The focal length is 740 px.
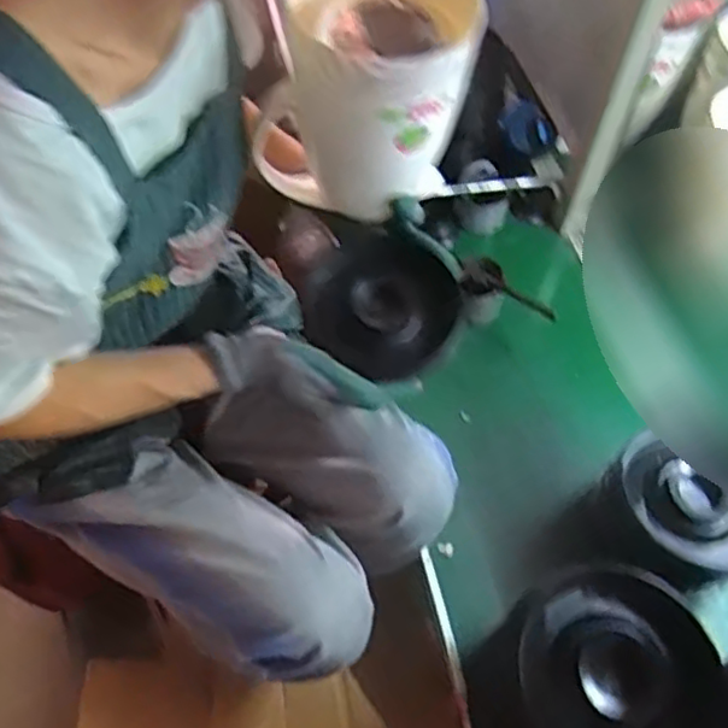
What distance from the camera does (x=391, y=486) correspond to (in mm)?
692

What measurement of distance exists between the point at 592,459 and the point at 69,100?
2.227ft

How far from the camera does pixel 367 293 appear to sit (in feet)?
2.32

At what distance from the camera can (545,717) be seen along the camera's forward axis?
1.863 ft

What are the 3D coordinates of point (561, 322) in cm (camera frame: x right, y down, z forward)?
(27.6, -5.8, 103.5)

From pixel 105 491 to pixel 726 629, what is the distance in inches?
24.85

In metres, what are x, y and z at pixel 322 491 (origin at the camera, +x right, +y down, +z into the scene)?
(-0.042, 0.127, 0.739)

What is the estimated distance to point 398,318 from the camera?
710 mm

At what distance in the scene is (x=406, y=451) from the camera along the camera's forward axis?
2.336 ft

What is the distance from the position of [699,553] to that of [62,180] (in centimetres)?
61.9

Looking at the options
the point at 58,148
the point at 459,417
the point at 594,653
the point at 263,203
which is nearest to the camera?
the point at 58,148

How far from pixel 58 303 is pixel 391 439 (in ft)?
1.10

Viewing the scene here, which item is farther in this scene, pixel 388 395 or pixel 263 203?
pixel 263 203

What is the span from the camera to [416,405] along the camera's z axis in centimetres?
89.1

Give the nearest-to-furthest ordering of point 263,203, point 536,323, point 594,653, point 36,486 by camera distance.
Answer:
1. point 594,653
2. point 36,486
3. point 536,323
4. point 263,203

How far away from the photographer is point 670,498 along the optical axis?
2.376 ft

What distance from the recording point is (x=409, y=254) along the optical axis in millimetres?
752

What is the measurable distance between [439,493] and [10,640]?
129.3cm

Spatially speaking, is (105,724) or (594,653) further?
(105,724)

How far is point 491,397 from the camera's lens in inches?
36.54

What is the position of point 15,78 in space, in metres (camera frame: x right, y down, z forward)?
(-0.202, -0.165, 0.427)

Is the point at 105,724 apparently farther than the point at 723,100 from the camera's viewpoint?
No

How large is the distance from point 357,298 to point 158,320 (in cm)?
20.4
